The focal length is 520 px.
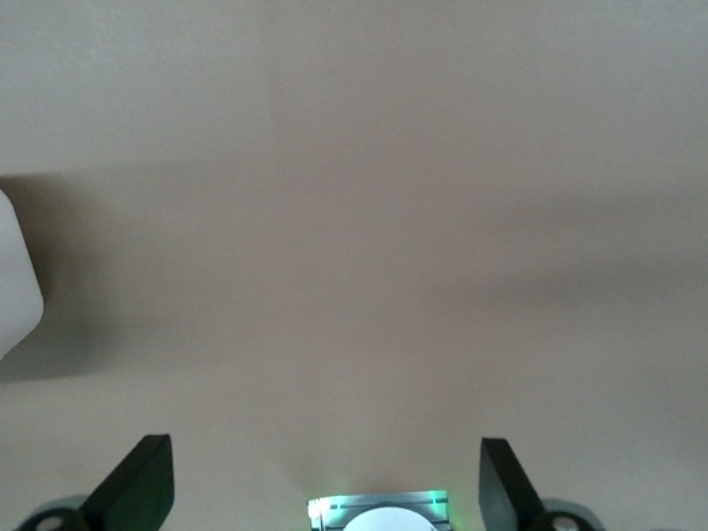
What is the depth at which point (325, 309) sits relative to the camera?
0.643 metres

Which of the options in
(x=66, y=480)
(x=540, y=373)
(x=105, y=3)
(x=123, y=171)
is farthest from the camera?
(x=66, y=480)

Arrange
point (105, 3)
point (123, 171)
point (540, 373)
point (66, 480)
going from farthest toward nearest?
point (66, 480) > point (540, 373) > point (123, 171) > point (105, 3)

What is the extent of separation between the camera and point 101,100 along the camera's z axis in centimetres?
56.9

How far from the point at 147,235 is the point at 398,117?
0.321m

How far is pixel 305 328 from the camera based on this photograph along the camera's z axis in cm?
65.2

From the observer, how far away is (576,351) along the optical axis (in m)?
0.655

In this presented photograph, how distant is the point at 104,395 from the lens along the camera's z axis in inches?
27.12

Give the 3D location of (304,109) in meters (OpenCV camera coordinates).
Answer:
(-0.054, -0.170, 0.568)

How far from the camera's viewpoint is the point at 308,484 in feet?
2.392

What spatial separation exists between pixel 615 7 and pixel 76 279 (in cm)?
68.1

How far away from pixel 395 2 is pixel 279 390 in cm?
47.9

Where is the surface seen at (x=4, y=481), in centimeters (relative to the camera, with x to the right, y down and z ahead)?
(-48.6, 30.2, 73.6)

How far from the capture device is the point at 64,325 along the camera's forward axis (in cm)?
65.7

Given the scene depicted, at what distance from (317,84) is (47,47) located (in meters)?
0.287

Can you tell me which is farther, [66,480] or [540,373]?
[66,480]

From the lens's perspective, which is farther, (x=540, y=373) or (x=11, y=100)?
(x=540, y=373)

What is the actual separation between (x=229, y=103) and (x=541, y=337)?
1.524 ft

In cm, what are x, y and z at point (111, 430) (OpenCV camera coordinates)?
(-32.6, 22.2, 70.7)

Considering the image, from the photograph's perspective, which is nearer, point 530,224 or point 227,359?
point 530,224

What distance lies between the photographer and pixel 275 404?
68.9 cm

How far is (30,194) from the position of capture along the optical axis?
605 mm

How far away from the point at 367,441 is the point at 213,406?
0.687 feet
